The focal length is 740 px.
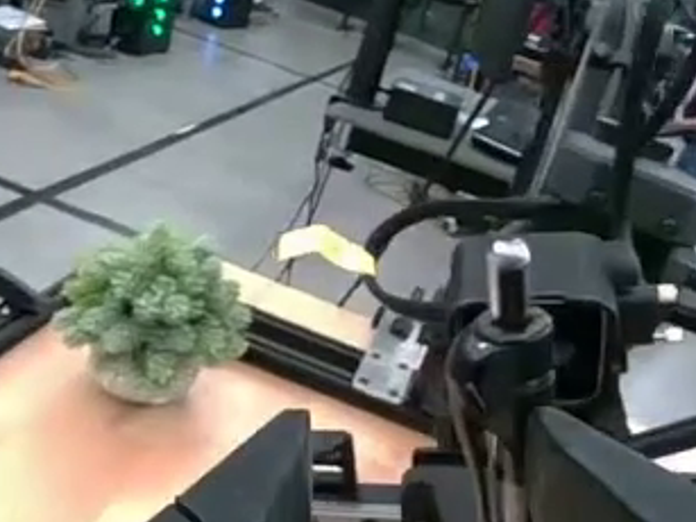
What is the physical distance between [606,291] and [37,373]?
519mm

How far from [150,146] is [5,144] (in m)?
0.679

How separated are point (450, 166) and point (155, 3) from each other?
4.235m

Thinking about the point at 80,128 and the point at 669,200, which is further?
the point at 80,128

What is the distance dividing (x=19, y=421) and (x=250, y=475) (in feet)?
1.754

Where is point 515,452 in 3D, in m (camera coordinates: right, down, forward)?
(0.041, 0.047, 0.178)

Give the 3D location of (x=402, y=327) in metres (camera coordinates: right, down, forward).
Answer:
(0.059, 0.073, 0.797)

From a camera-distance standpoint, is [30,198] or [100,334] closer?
[100,334]

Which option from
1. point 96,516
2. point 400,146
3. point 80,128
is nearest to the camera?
point 96,516

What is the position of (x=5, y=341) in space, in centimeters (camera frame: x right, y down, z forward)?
(-28.7, 6.8, 61.2)

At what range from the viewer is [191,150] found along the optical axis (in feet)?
12.014

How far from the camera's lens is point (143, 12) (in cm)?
480.9

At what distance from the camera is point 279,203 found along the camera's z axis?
11.227ft

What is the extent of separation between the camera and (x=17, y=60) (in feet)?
12.894

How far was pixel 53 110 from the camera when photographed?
3596mm

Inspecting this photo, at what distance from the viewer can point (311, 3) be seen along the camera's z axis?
19.505 feet

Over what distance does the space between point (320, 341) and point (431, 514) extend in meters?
0.547

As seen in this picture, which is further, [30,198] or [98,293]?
[30,198]

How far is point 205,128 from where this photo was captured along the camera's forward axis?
13.193 feet

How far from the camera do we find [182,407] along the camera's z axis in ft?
2.043

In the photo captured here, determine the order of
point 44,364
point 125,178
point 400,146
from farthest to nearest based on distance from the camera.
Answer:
point 125,178 → point 400,146 → point 44,364

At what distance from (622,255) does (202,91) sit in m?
4.613

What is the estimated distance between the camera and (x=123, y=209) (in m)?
2.886
